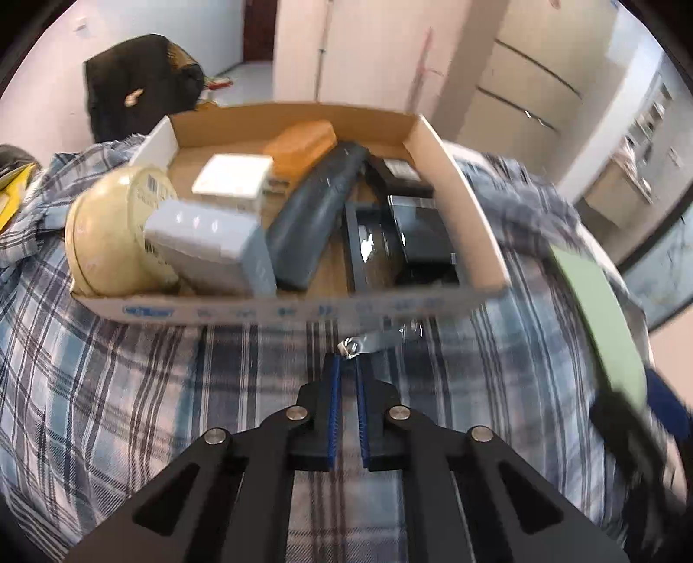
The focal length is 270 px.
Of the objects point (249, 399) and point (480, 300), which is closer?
point (249, 399)

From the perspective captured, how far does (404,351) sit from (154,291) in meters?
0.135

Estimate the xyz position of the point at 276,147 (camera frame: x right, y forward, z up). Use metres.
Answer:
(-0.053, 0.177, 0.110)

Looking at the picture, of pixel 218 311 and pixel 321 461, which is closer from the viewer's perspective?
pixel 321 461

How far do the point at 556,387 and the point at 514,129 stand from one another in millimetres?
1230

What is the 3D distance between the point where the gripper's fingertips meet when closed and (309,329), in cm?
2.6

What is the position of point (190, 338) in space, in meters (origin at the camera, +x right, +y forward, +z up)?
(-0.084, 0.126, -0.025)

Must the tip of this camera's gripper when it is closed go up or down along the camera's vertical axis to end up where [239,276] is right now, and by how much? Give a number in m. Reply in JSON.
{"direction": "up", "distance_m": 0.041}

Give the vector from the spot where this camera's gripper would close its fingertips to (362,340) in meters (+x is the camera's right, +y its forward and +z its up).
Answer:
(0.009, 0.002, 0.010)

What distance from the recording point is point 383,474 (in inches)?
4.25

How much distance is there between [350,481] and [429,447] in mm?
66

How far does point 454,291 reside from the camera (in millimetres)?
122

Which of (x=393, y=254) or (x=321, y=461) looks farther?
(x=393, y=254)

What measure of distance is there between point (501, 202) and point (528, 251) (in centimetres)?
5.0

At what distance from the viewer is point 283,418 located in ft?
0.255

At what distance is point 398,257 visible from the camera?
0.130 meters

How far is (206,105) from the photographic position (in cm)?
142.7

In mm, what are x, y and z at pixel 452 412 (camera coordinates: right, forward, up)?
(59, 128, -67)

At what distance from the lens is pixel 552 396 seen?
0.138 metres

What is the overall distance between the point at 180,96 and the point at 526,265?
1417 mm

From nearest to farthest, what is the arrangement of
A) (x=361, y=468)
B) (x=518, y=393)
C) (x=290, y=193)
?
1. (x=361, y=468)
2. (x=518, y=393)
3. (x=290, y=193)

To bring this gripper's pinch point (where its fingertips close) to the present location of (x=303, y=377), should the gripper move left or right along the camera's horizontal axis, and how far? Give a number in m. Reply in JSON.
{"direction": "left", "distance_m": 0.021}

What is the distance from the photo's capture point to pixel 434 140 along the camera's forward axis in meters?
0.188

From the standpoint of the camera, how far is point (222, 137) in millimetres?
197

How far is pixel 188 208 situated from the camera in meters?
0.085

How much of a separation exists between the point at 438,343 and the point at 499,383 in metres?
0.050

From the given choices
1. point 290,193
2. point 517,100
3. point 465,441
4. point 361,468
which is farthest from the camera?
point 517,100
